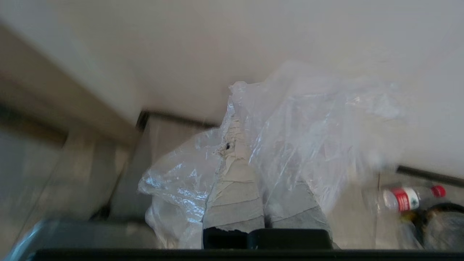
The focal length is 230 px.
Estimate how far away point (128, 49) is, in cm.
49.9
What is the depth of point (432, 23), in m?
0.267
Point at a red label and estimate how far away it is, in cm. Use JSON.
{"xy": [398, 191], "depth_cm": 66.9}
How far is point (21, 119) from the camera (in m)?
0.682
